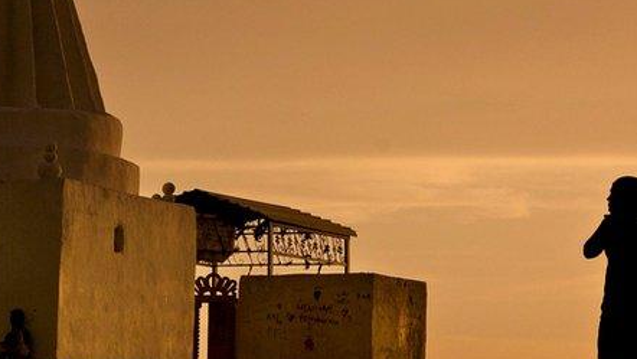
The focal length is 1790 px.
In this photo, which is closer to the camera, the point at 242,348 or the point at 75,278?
the point at 75,278

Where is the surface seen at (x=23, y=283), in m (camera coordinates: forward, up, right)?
(24.52, -1.41, -4.02)

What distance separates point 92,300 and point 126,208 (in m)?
1.82

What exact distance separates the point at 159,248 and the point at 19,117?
309 cm

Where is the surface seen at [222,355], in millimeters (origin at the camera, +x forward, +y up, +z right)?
(37934, -3706, -2021)

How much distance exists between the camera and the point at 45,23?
2729 centimetres

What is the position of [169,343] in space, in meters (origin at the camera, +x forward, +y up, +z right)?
(27.69, -2.53, -2.30)

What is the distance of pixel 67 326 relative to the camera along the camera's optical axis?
2448 centimetres

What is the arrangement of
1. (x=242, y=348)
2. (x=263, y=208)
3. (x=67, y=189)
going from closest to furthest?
(x=67, y=189) → (x=242, y=348) → (x=263, y=208)

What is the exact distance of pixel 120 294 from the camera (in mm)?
26092

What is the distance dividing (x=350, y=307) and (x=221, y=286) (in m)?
9.50

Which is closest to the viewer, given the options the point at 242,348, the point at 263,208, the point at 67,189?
the point at 67,189

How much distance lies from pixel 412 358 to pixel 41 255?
8.36 meters

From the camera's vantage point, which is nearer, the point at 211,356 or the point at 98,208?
the point at 98,208

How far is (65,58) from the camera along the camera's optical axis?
89.9 ft

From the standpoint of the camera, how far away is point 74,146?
2624 centimetres

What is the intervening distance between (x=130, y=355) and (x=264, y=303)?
3678 mm

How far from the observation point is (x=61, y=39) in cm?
2742

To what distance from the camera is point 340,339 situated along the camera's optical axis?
28.7m

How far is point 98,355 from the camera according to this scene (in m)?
25.3

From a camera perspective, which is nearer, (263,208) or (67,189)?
(67,189)

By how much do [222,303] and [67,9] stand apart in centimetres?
1143

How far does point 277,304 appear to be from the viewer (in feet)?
96.2
